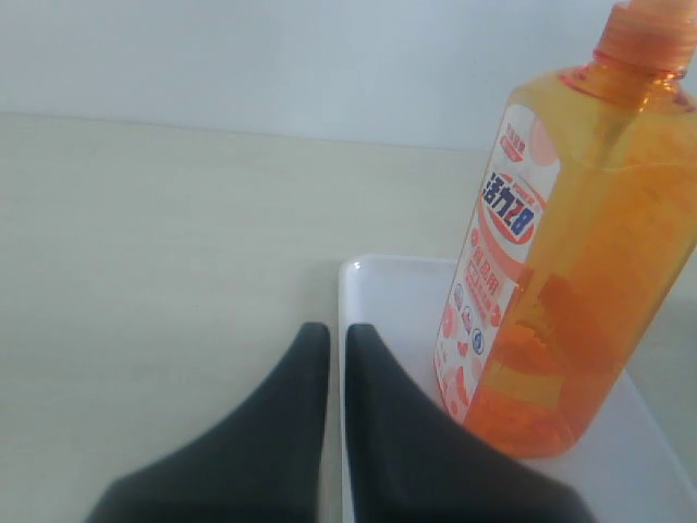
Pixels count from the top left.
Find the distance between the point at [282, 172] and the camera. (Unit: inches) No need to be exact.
around 24in

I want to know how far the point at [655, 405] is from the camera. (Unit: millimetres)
around 358mm

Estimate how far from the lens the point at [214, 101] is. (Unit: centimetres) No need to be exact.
around 66cm

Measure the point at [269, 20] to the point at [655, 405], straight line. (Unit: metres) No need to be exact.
around 0.52m

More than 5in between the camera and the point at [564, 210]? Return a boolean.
true

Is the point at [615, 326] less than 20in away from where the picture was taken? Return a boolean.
true

